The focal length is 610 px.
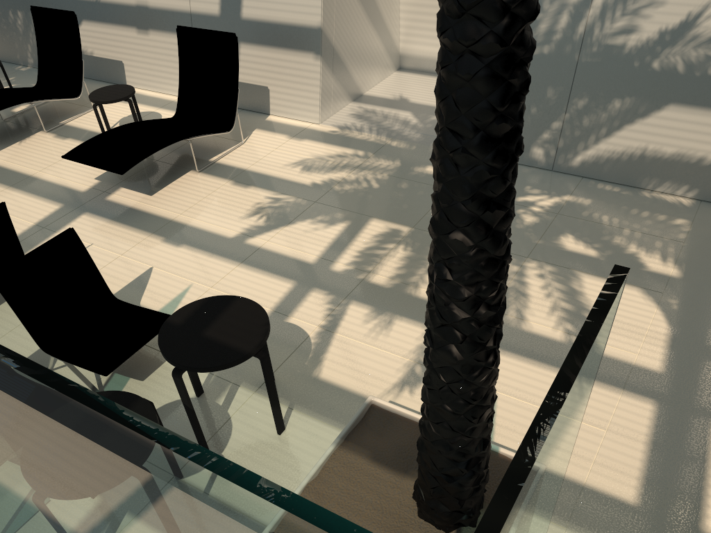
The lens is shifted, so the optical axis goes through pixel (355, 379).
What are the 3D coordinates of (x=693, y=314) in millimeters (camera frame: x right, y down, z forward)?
(2612, -498, 4681)

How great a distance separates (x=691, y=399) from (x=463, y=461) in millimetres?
2451

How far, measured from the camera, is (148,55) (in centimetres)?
852

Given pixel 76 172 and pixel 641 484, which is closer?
pixel 641 484

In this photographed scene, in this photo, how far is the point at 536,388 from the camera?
13.9 feet

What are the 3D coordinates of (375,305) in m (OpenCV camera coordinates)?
(0.16, -0.61, 5.00)

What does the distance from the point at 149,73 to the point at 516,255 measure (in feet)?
20.9

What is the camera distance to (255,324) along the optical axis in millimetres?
3706

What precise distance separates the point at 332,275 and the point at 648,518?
10.3 ft

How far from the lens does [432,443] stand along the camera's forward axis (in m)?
2.43

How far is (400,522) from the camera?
2.87m

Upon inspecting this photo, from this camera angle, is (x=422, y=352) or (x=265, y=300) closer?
(x=422, y=352)

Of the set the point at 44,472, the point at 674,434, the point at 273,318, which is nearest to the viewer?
the point at 44,472

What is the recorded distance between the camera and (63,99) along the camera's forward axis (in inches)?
315

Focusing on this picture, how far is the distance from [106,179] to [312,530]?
7337 millimetres

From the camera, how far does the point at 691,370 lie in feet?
14.0

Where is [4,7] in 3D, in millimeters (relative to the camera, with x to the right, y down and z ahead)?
(-5556, -5877, 9582)

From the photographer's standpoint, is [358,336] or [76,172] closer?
[358,336]

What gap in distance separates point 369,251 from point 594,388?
238 cm

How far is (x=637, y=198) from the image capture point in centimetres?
593

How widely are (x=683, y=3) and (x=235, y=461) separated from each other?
5.37 metres

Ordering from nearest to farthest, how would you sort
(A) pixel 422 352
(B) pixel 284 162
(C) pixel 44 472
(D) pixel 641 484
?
(C) pixel 44 472 < (D) pixel 641 484 < (A) pixel 422 352 < (B) pixel 284 162

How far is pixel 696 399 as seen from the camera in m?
4.08
